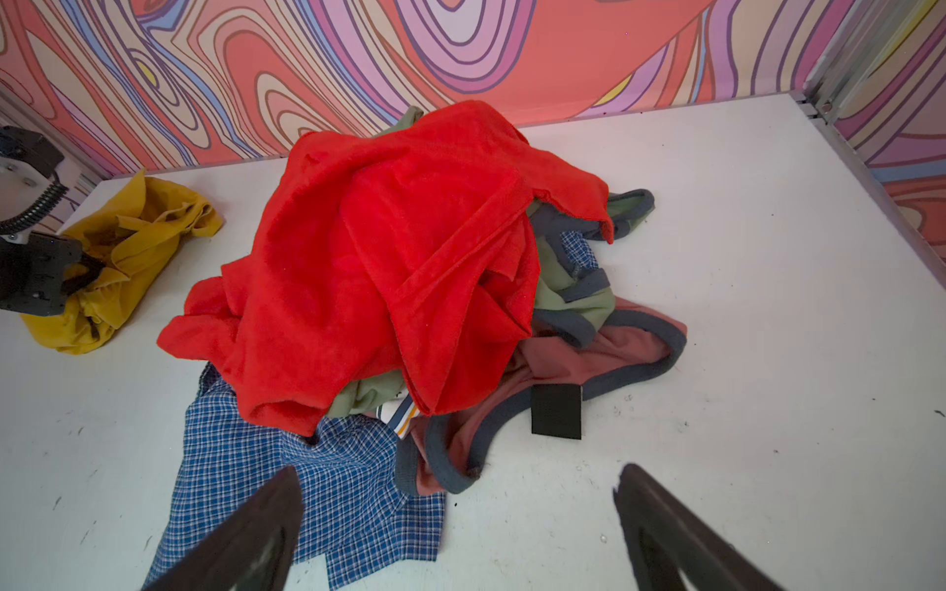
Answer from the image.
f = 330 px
In the gripper's frame, what's the up/down move from the current aim to the bright red cloth at <386, 276>? Answer in millimeters.
up 7
Tell me how much farther the gripper must advance to line up with the bright red cloth at <386, 276>. Answer in millimeters. Just the number.
120
From the jaws, how far left or right is the plain black tag at <557, 399>? Answer in millimeters.
right 82
How far sideways must you move the gripper to be aligned with the bright red cloth at <386, 276>? Answer in millimeters.
left 39
